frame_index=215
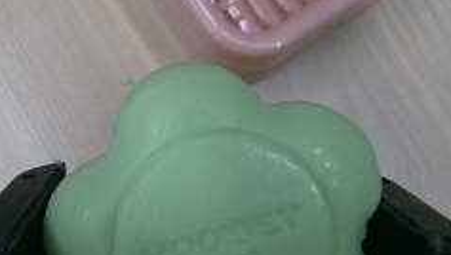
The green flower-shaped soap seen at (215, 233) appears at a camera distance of 2.6in.
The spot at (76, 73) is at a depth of 6.2in.
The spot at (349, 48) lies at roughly 7.0in from the camera.
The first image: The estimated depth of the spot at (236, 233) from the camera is 2.6in.
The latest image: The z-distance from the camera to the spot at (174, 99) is 2.7in.
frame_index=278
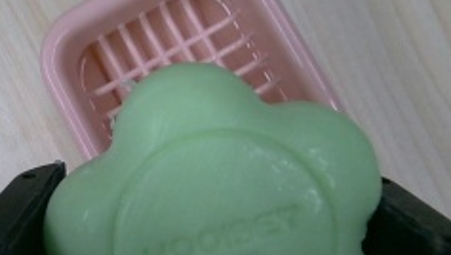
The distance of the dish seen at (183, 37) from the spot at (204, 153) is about 4.0in.
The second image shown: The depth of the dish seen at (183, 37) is 6.3in.
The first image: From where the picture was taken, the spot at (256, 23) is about 6.0in away.
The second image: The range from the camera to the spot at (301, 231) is 2.7in.
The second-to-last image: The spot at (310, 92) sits 6.8in from the camera.
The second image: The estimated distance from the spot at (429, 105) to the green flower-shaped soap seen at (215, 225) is 5.9in.
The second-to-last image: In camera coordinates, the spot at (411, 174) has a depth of 6.9in.
